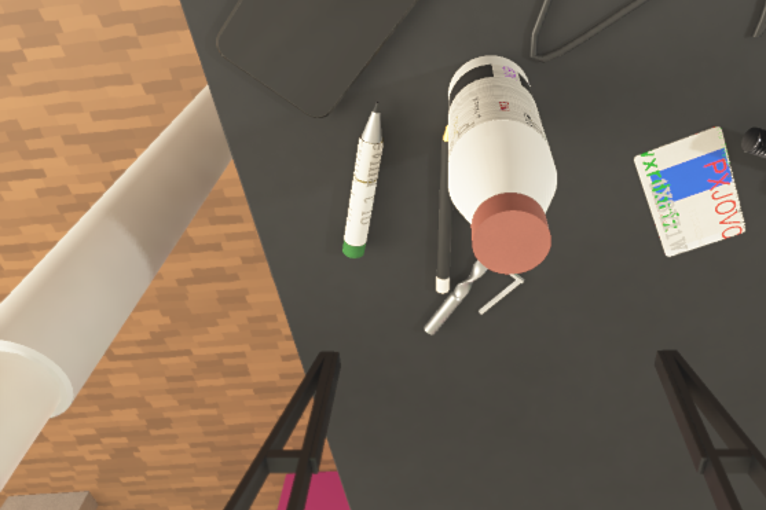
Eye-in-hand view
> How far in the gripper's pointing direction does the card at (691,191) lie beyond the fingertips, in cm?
23.2 centimetres.
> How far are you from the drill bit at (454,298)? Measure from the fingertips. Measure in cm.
28.1 centimetres.
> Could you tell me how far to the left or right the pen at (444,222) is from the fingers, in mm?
Left by 14 millimetres.
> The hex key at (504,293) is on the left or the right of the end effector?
Right.
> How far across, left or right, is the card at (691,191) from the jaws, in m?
Right by 0.145 metres.
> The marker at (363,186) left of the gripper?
Yes.
